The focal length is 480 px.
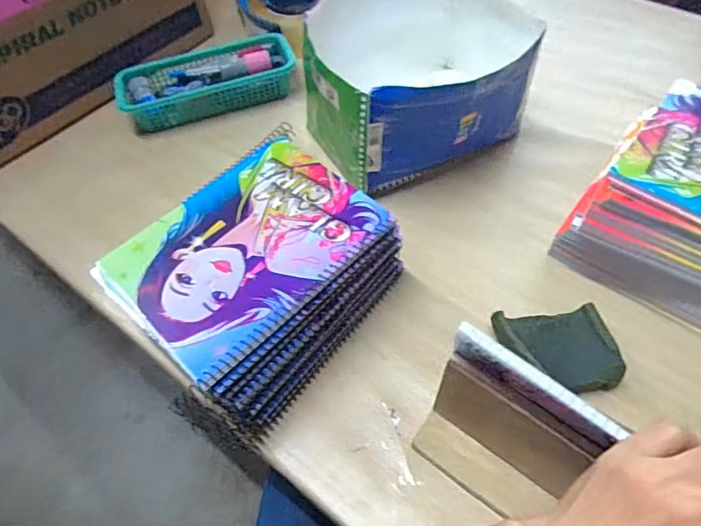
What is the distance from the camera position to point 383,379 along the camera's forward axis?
16.76 inches

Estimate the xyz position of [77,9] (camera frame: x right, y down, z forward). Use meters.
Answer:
(-0.339, -0.316, 0.603)

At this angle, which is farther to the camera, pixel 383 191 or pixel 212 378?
pixel 383 191

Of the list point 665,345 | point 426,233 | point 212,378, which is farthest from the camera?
point 426,233

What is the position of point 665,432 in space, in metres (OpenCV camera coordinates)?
(0.150, 0.081, 0.231)

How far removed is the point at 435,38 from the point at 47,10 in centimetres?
48.0

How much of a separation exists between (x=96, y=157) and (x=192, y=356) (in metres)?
0.403

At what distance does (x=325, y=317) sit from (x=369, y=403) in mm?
86

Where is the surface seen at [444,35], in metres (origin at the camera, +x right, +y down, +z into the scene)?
(0.126, -0.303, 0.645)

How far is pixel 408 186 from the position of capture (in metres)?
0.574

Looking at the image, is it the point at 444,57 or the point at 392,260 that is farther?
the point at 444,57

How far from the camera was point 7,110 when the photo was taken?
0.598 metres

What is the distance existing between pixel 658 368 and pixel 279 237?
35.2 cm

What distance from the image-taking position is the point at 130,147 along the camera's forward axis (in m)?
0.630

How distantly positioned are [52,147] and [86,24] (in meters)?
0.163

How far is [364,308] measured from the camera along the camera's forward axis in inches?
17.78

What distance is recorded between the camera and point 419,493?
0.376 m

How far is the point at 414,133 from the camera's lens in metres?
0.479

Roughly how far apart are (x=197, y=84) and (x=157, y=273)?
36.5 centimetres

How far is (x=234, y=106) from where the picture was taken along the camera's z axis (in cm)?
65.9

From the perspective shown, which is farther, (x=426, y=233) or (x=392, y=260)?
(x=426, y=233)

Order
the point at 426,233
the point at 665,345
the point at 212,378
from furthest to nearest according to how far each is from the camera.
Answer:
the point at 426,233, the point at 665,345, the point at 212,378

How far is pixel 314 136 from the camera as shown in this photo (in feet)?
1.985
